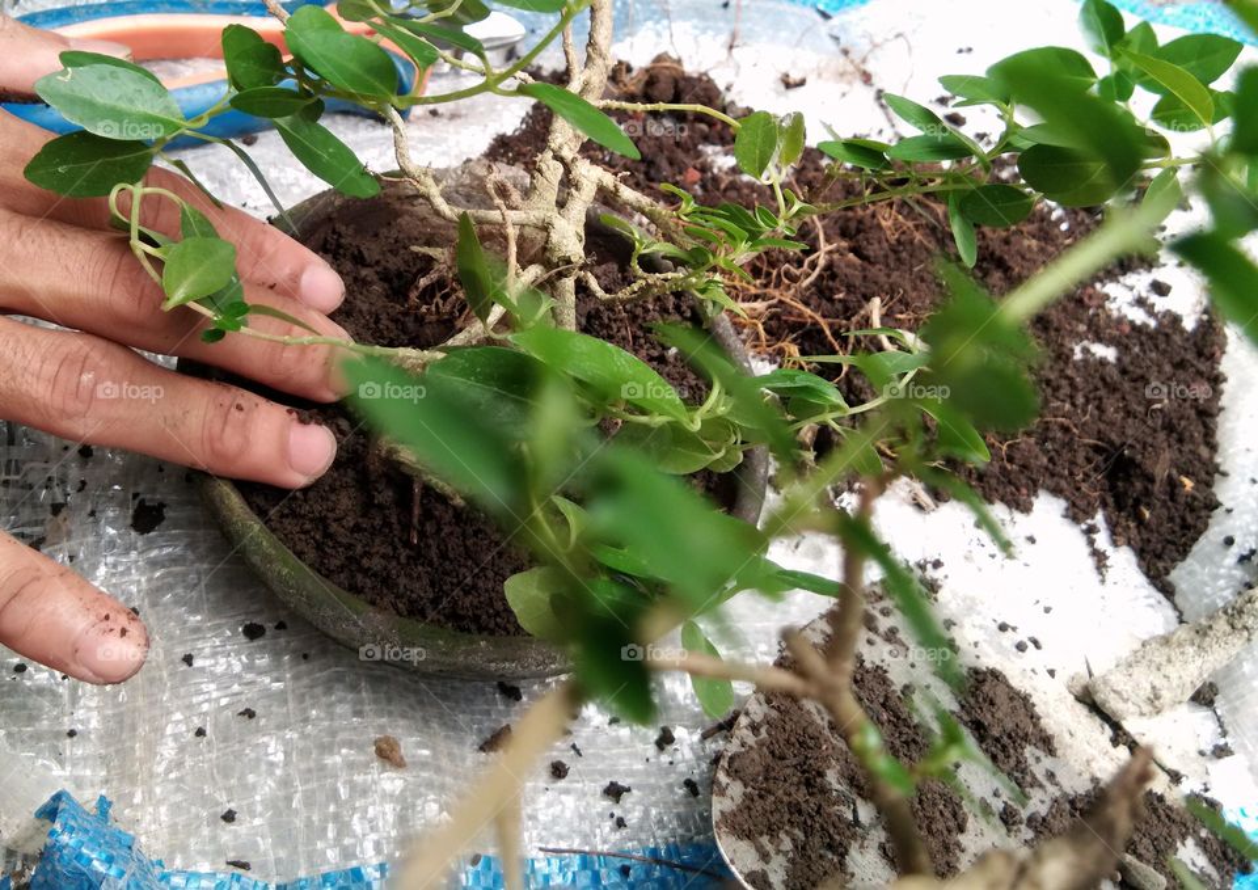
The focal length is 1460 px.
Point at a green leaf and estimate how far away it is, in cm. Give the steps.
Location: (439, 433)
Edges: (347, 362), (522, 498)
Span in pixels = sqrt((522 - 347)^2 + (498 - 362)^2) = 222 px
True span: about 3.2 cm
Depth = focal length * true span / span in pixels = 1460 * 3.2 / 222 = 21.0 cm
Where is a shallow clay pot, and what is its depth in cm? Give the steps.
Location: (395, 627)
Edges: (269, 587), (764, 485)
Span in pixels = sqrt((764 - 269)^2 + (587 - 485)^2) = 505 px
True span: about 13.0 cm
Depth = focal length * true span / span in pixels = 1460 * 13.0 / 505 = 37.6 cm
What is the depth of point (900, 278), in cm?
49.2
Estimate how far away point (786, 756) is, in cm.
40.3
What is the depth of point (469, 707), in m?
0.424
